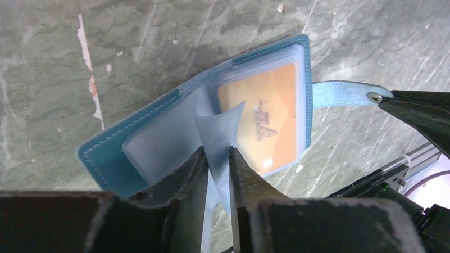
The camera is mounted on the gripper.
The pale inner pocket sleeve at (221,127) is located 1.8 centimeters from the end effector's fingertips.
